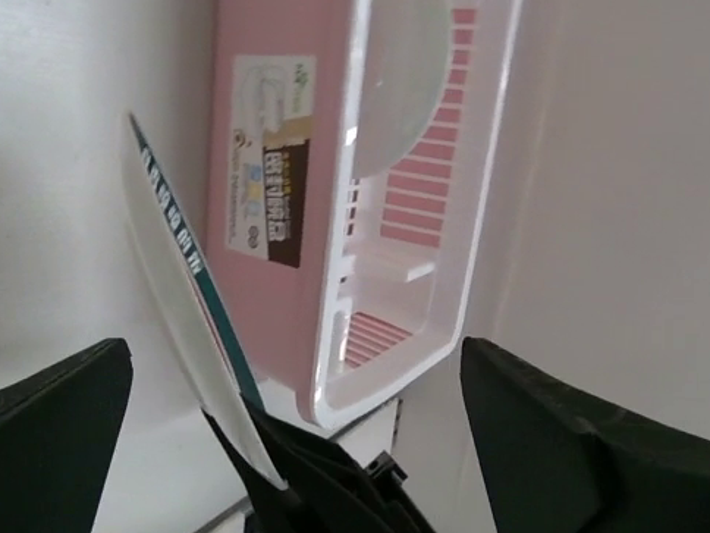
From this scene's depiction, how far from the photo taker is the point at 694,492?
0.193 ft

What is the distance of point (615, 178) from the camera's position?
30.41 inches

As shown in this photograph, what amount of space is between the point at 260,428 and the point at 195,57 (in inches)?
12.28

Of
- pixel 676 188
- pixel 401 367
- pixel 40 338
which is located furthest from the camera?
pixel 676 188

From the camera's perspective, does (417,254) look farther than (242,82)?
Yes

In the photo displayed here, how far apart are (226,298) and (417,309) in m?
0.28

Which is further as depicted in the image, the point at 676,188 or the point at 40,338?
the point at 676,188

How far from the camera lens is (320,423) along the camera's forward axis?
435 mm

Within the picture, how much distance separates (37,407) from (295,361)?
1.115 feet

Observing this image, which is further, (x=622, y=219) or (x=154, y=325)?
(x=622, y=219)

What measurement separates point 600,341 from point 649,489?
0.81 m

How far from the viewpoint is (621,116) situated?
0.76 metres

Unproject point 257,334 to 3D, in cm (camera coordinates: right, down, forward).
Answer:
(-8.0, 5.5, 46.3)

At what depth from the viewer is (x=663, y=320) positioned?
77.2 cm

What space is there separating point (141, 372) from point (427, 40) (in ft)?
1.10

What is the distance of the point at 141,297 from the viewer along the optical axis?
1.465ft

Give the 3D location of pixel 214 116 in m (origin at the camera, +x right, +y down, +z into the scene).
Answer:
(-0.112, -0.119, 0.454)

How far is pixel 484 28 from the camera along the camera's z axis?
23.84 inches

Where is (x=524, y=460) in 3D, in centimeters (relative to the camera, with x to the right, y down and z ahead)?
(3.1, 3.5, 10.6)

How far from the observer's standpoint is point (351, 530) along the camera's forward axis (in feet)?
0.75

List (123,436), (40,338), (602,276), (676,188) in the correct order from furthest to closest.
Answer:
1. (602,276)
2. (676,188)
3. (123,436)
4. (40,338)

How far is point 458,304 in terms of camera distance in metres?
0.67

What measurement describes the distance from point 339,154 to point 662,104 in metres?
0.54
